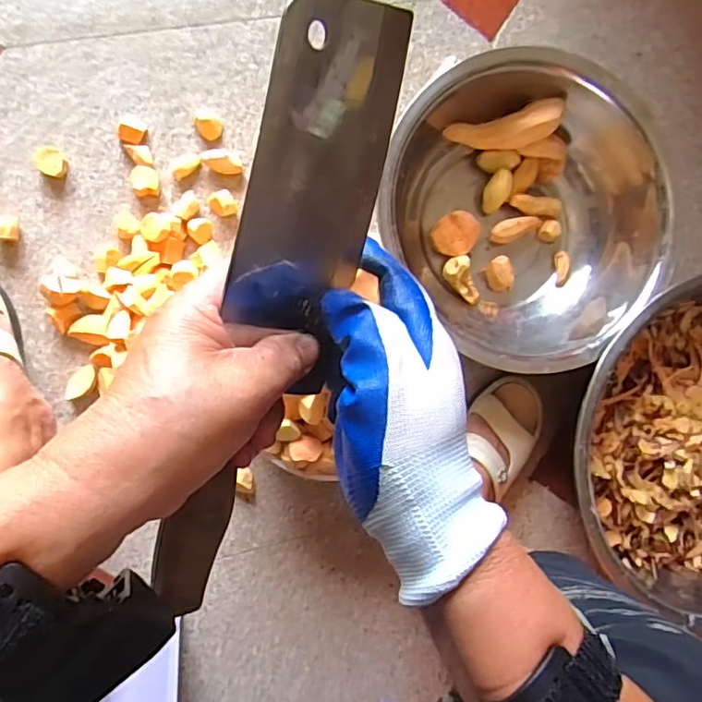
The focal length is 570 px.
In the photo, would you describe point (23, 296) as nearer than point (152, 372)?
No

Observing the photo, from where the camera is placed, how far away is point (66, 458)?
0.19 m

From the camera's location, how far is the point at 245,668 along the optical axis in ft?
2.21

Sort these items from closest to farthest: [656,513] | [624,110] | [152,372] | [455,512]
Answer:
[152,372]
[455,512]
[624,110]
[656,513]

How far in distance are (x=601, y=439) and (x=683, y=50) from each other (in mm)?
545

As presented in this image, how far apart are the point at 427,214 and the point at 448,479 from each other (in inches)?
20.68

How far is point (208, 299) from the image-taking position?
22.9cm

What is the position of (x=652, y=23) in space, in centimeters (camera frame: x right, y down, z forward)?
(41.2, -44.7, 77.4)

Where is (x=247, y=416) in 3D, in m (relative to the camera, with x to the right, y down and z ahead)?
(-0.040, 0.025, 0.216)

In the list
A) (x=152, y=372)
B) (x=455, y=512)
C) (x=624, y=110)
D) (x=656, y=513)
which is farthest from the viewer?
(x=656, y=513)

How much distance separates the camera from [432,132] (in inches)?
25.67

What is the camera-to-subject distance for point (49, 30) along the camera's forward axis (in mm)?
631

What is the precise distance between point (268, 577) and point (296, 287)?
0.52 meters

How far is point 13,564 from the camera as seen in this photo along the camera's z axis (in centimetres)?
18.1

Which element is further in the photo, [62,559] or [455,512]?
[455,512]

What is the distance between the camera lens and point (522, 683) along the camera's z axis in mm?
208

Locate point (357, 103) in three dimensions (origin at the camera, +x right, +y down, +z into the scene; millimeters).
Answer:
(3, -103, 237)

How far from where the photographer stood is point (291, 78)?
21.1 cm

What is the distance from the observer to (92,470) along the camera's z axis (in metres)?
0.19

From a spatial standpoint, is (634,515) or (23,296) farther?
(634,515)

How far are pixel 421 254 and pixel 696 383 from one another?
0.38 meters

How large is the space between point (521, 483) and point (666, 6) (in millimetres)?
676

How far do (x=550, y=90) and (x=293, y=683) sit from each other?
0.77 meters
